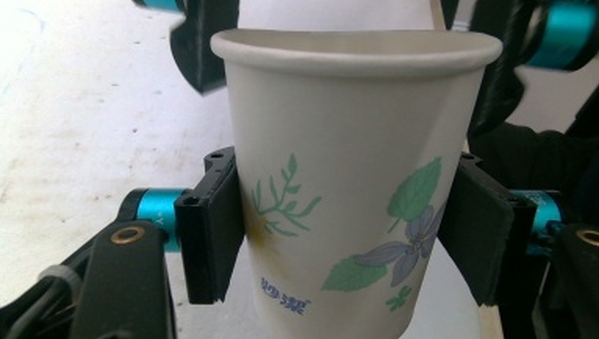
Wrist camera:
Could you work out the distance between the spot at pixel (446, 96) and the paper cup at (352, 174) in mm? Roughly is fine. Just the number. If it isn't there, say "n/a". -> 22
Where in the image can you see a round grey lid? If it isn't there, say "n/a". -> n/a
If I'm looking through this camera, how far away is the spot at pixel (238, 160) in mm? Roughly is fine. Just the number. -> 82
The spot at pixel (213, 124) and the spot at pixel (496, 283): which of them is farther from the lens? -> spot at pixel (213, 124)
